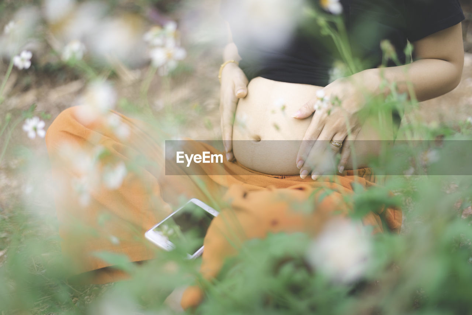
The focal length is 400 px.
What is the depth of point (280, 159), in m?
0.774
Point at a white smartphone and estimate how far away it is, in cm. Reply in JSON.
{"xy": [184, 228], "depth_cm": 68.8}
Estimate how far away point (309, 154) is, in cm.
72.1
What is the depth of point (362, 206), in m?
0.427
